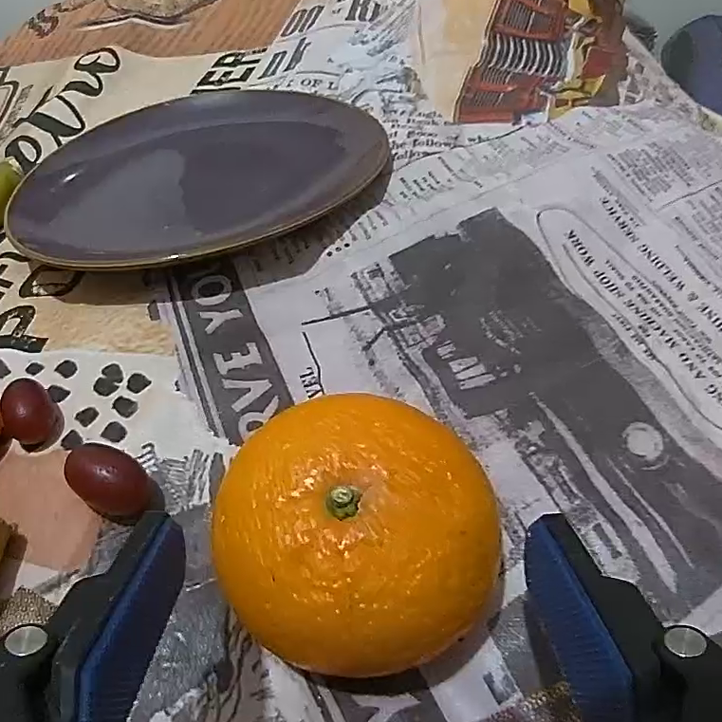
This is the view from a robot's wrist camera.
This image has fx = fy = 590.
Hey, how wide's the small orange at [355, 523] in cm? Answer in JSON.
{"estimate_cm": 6.2}
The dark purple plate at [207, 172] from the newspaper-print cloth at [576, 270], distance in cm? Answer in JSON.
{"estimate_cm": 19.0}
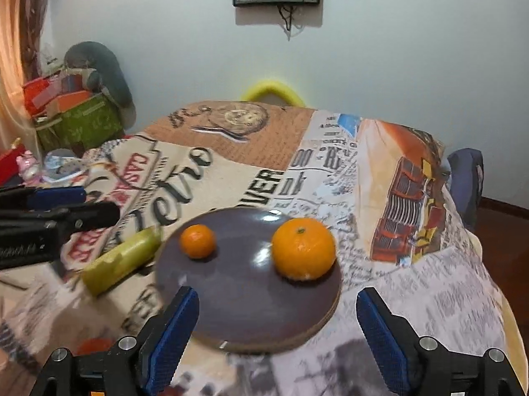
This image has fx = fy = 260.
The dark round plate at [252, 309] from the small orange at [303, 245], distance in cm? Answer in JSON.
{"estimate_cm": 7.8}
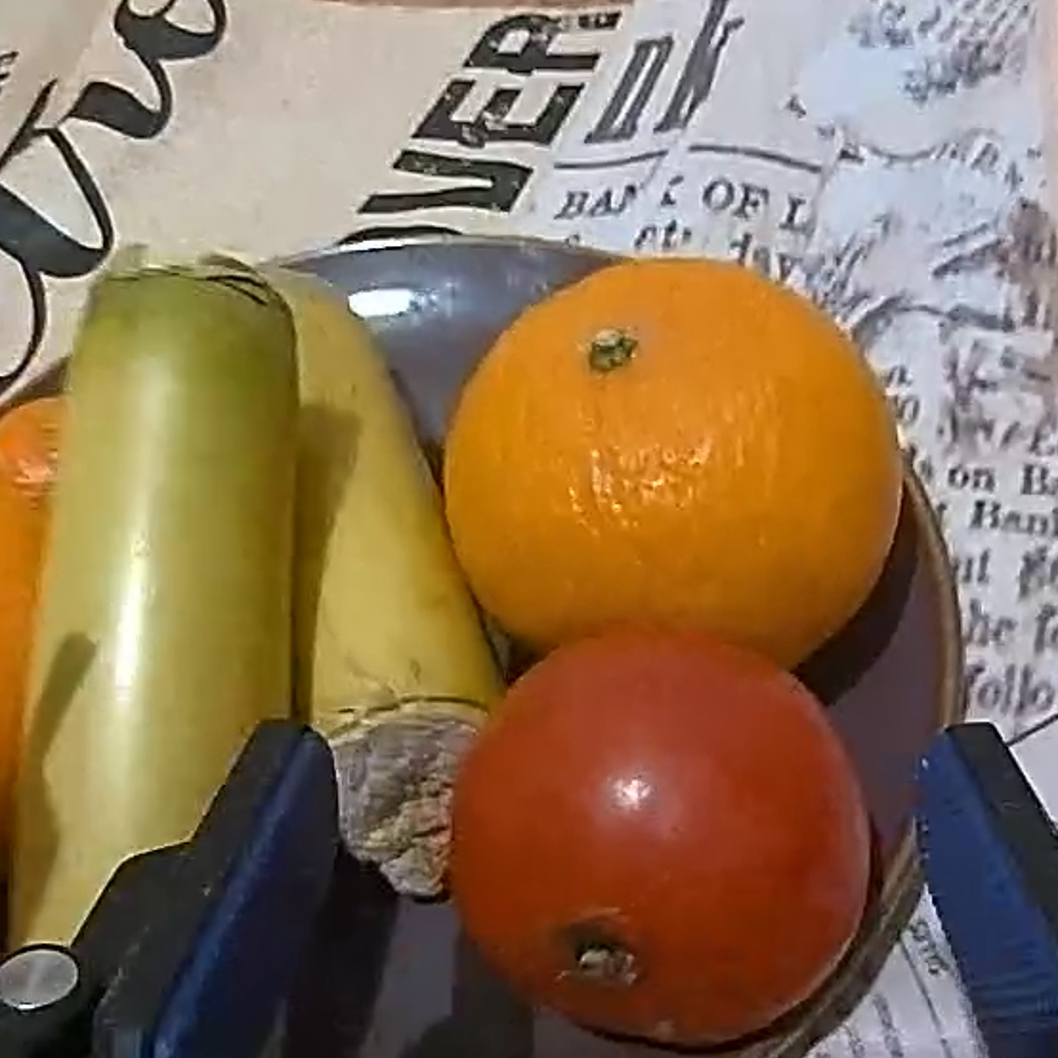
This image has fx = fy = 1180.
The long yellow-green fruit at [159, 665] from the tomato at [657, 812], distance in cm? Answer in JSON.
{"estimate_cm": 6.3}
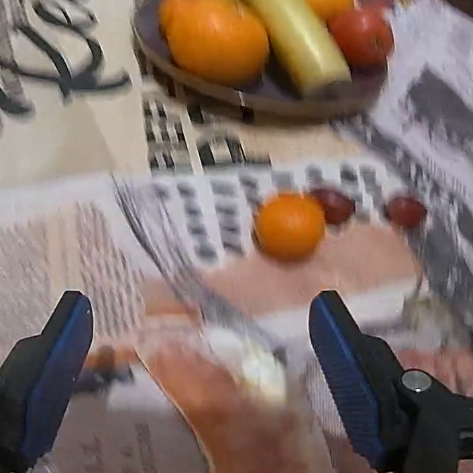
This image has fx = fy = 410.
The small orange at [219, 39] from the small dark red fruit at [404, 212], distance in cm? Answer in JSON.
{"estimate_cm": 14.3}
